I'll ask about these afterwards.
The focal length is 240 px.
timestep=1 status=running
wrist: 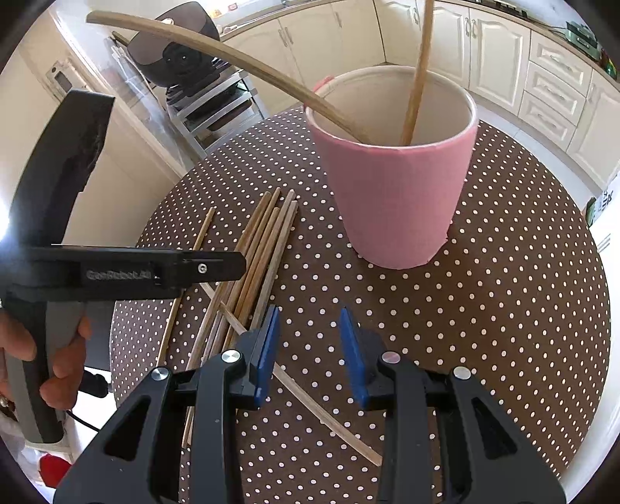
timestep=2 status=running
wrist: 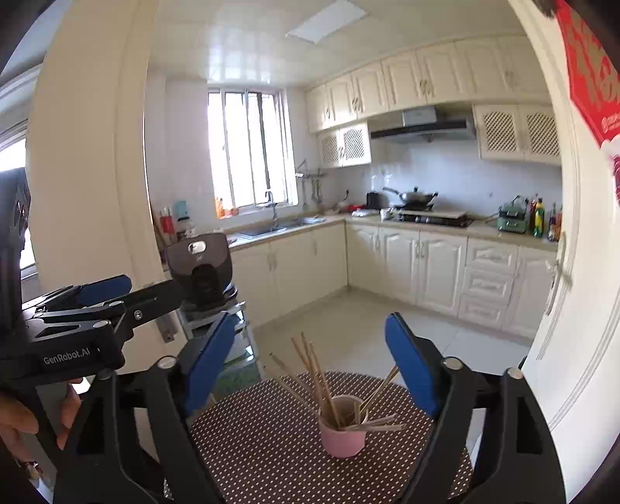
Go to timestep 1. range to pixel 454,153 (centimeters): 6.8
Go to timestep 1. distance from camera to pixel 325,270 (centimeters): 17.2
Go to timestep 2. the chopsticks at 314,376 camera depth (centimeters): 32.7
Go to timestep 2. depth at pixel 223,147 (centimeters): 205.4
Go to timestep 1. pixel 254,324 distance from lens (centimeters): 16.4
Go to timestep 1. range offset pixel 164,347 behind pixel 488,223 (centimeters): 3.0
